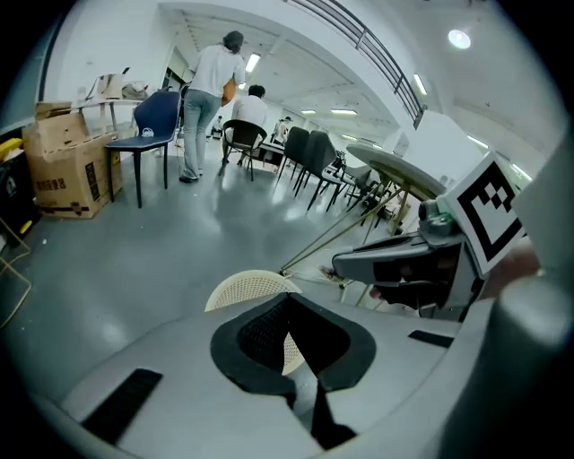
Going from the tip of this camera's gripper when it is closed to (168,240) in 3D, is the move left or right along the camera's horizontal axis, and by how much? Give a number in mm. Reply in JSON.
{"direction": "left", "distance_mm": 681}

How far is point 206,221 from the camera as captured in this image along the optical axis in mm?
867

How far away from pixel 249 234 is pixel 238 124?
1237 mm

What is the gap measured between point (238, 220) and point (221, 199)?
12.64 inches

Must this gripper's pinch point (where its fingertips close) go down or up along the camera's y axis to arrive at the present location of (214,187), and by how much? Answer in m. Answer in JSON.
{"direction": "up", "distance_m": 0.438}

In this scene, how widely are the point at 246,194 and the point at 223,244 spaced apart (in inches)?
30.12

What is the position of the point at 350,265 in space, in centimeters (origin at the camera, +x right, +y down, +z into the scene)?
(6.6, 4.2, 12.9)

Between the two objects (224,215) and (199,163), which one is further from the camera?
(199,163)

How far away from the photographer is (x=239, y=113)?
125.5 cm

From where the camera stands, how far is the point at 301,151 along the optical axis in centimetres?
166.6

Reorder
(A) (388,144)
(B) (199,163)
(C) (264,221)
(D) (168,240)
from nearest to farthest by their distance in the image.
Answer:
(D) (168,240) < (C) (264,221) < (B) (199,163) < (A) (388,144)

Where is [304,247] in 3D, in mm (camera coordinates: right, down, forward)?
(137, 175, 1022)

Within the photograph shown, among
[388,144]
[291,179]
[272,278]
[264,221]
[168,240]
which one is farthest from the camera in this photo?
[388,144]

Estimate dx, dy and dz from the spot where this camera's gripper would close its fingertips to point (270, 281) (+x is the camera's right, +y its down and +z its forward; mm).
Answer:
(-60, 127, 305)

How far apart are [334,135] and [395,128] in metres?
2.916

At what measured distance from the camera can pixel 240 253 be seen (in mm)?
773

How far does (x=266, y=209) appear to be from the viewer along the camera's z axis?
128.9 centimetres

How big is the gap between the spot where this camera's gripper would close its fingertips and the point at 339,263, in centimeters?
6.0

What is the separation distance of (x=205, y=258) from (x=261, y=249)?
0.338 metres

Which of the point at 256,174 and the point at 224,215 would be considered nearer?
the point at 224,215

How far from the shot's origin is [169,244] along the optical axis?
617 millimetres

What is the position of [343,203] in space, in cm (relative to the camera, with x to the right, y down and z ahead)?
(112.2, -44.0, 256.1)

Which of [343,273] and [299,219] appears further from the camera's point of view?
[299,219]

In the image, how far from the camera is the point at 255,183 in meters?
1.732

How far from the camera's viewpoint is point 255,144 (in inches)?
61.55

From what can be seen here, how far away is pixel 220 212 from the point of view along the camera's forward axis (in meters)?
1.005

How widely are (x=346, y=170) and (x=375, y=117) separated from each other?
3541 mm
